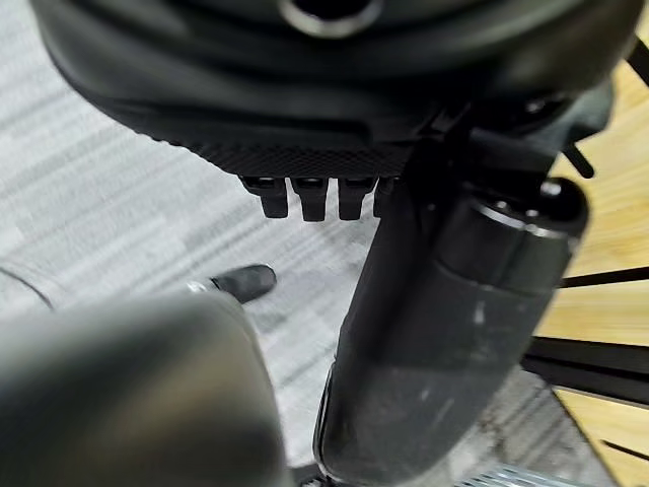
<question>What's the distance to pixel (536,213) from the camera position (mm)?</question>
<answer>46 mm</answer>
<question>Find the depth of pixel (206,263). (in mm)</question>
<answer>582 mm</answer>
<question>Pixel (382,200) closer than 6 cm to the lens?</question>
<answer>nope</answer>
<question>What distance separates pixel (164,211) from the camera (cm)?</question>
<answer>59.3 cm</answer>
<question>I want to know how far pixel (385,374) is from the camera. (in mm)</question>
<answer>64 mm</answer>
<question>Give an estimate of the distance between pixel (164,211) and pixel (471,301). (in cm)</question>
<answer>65.8 cm</answer>
